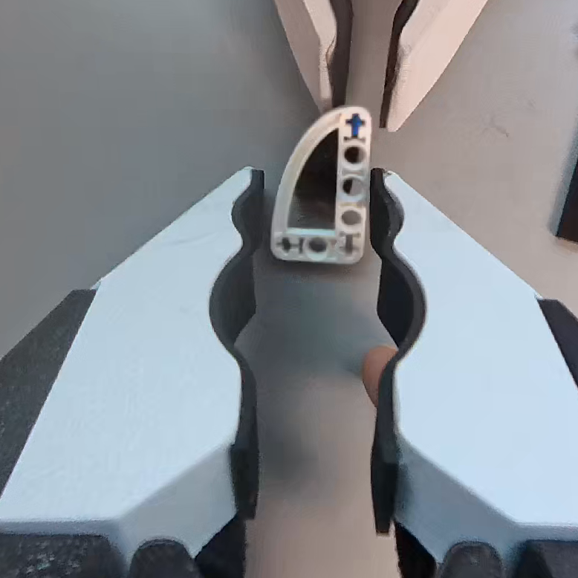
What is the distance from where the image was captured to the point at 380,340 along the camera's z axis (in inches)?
6.19

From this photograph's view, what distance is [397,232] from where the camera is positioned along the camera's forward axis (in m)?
0.109

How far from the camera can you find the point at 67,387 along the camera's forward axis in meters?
0.081

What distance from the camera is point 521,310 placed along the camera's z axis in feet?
0.296

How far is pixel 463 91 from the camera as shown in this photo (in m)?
0.155

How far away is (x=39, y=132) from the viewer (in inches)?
6.24
